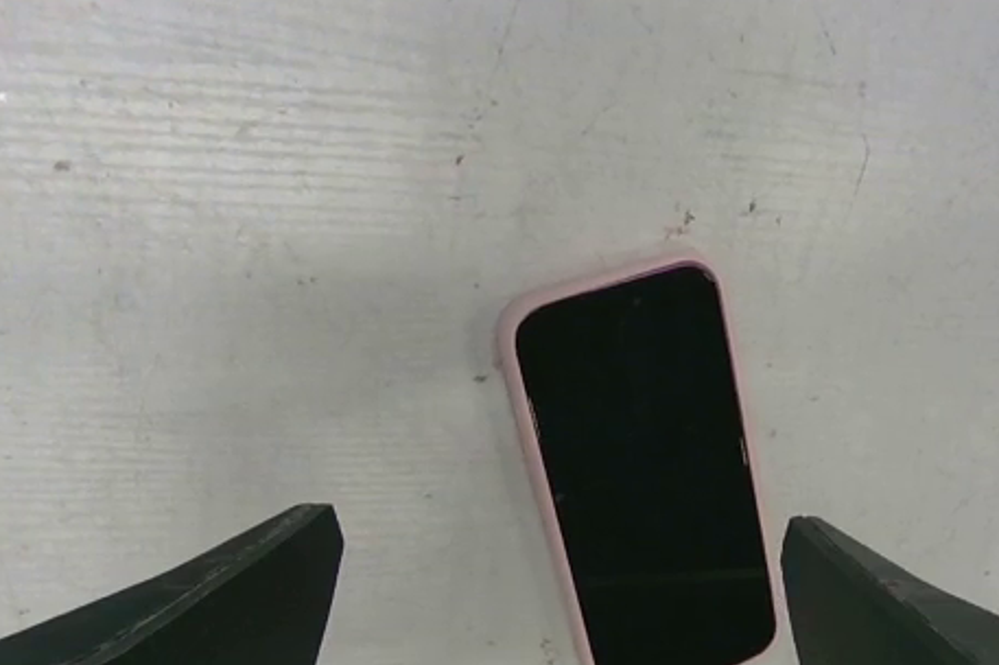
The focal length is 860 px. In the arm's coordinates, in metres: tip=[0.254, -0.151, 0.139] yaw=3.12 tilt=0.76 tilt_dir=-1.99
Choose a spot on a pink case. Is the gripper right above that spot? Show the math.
Pink case: pixel (534, 300)
Spot straight below the gripper: (432, 412)
Error right in the picture ≈ 0.030 m
Error up in the picture ≈ 0.035 m
Picture right, in the arm's axes = (cos(yaw), sin(yaw)) = (cos(3.12), sin(3.12)) = (-1.000, 0.022)
Picture up, in the arm's axes = (-sin(yaw), cos(yaw)) = (-0.022, -1.000)
Move = error right × picture right + error up × picture up = 0.030 × (-1.000, 0.022) + 0.035 × (-0.022, -1.000) = (-0.031, -0.034) m
Goal = tip + move = (0.254, -0.151) + (-0.031, -0.034) = (0.223, -0.185) m
Length of the move = √((-0.031)² + (-0.034)²) = 0.046 m
Lined up (within 0.02 m)? 0.046 ≥ 0.02, so no
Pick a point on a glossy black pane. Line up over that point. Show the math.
Glossy black pane: pixel (626, 362)
Spot straight below the gripper: (432, 412)
Error right in the picture ≈ 0.059 m
Error up in the picture ≈ 0.015 m
Picture right, in the arm's axes = (cos(yaw), sin(yaw)) = (cos(3.12), sin(3.12)) = (-1.000, 0.022)
Picture up, in the arm's axes = (-sin(yaw), cos(yaw)) = (-0.022, -1.000)
Move = error right × picture right + error up × picture up = 0.059 × (-1.000, 0.022) + 0.015 × (-0.022, -1.000) = (-0.059, -0.014) m
Goal = tip + move = (0.254, -0.151) + (-0.059, -0.014) = (0.195, -0.165) m
Length of the move = √((-0.059)² + (-0.014)²) = 0.061 m
Lined up already (within 0.02 m)? 0.061 ≥ 0.02, so no
